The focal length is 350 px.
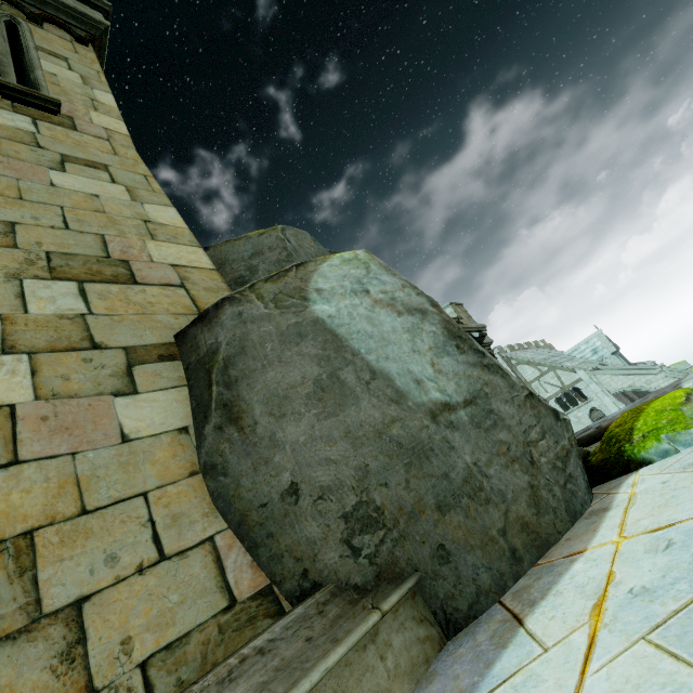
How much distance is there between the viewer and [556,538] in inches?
82.6

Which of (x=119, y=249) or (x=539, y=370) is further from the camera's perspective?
(x=539, y=370)

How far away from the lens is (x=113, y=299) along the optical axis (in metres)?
2.47

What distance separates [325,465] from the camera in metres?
2.00

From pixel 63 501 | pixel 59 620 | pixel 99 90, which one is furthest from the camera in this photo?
pixel 99 90

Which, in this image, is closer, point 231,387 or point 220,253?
point 231,387

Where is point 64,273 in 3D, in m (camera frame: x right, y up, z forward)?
(-1.96, 0.51, 2.41)

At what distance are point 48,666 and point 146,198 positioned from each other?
3.73 meters

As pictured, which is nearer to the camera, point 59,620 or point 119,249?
point 59,620

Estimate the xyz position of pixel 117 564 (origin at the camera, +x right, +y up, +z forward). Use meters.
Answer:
(-0.98, -0.94, 1.49)

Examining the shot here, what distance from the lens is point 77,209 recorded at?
294cm

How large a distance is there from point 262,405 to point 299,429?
27 centimetres

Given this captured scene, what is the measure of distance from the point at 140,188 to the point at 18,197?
1168 mm

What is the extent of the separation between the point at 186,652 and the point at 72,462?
990 millimetres

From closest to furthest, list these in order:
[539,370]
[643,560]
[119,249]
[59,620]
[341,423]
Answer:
[59,620] < [643,560] < [341,423] < [119,249] < [539,370]

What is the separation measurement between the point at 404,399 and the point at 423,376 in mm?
229

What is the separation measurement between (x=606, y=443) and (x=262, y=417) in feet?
9.29

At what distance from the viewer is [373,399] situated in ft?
7.18

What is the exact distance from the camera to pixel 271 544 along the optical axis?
1808mm

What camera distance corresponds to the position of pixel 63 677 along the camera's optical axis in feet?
3.97

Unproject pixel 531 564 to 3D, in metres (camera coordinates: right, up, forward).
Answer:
(1.05, -1.24, 1.97)

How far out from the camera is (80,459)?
5.54 ft

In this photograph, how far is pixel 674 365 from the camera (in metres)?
43.4
